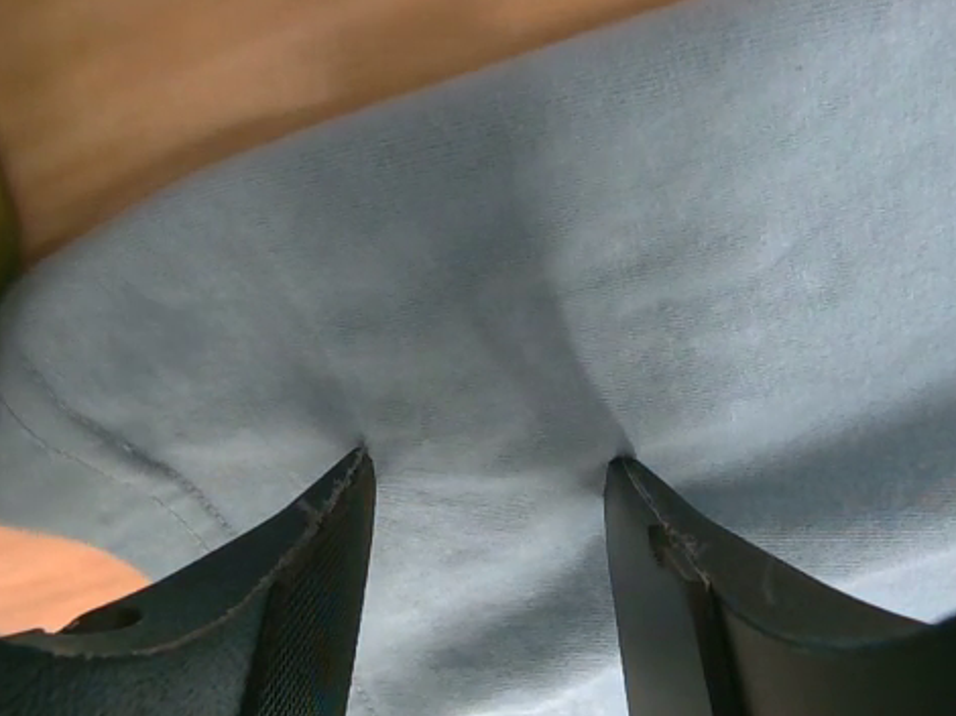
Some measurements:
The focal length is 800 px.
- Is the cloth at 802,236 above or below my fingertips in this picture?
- The cloth at 802,236 appears above the fingertips in the picture.
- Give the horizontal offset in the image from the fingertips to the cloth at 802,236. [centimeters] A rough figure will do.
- 5 cm to the right, roughly.
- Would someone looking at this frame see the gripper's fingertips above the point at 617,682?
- Yes.
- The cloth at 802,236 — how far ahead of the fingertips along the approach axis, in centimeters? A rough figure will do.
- Roughly 1 cm ahead of the tips.
